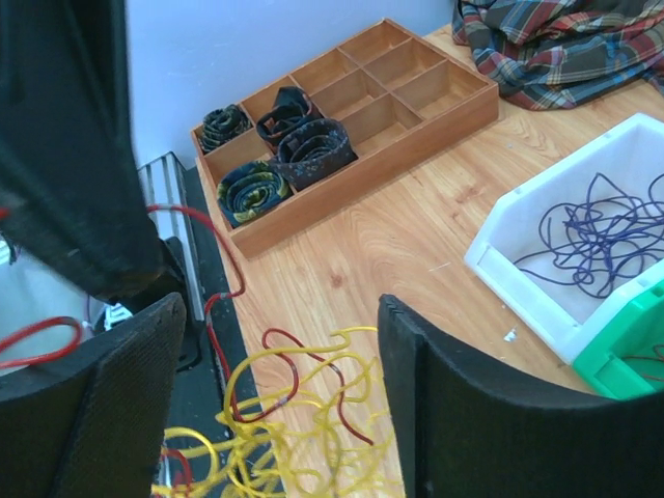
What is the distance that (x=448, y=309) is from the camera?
0.42 m

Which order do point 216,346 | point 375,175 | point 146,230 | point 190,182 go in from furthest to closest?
point 190,182, point 375,175, point 216,346, point 146,230

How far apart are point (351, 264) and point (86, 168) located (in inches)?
16.36

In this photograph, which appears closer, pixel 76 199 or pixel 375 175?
pixel 76 199

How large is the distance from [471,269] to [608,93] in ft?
0.94

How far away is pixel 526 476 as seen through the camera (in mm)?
59

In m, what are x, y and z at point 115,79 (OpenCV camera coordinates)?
(-0.044, -0.034, 0.087)

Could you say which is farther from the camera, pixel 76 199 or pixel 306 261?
pixel 306 261

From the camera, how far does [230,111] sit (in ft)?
2.00

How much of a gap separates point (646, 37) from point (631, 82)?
4.5 centimetres

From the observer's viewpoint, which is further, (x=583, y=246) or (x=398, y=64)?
(x=398, y=64)

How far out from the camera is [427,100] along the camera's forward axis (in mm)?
591

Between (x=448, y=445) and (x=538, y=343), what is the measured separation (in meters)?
0.33

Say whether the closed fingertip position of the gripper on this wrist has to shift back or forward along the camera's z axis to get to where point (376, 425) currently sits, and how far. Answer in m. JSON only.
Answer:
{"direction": "forward", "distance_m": 0.226}

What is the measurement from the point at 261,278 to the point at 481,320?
23.8 centimetres

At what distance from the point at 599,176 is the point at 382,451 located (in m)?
0.30

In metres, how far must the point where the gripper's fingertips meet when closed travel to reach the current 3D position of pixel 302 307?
0.32

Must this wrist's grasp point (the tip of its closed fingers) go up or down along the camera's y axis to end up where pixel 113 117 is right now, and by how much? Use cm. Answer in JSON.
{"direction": "up", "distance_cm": 4.4}

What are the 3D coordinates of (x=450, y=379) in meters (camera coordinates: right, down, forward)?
(0.021, 0.023, 0.081)

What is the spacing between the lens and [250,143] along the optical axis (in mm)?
606

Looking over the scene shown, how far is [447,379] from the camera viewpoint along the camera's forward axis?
8.2 centimetres

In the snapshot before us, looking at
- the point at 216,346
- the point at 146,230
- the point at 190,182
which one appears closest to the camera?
the point at 146,230

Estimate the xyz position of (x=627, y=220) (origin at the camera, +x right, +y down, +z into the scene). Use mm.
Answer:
(257, -25, 407)

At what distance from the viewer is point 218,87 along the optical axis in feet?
2.25

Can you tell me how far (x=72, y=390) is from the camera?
0.234ft

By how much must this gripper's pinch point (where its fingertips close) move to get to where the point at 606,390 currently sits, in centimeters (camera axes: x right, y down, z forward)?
(20.1, 7.6, 16.4)

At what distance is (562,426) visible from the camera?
48mm
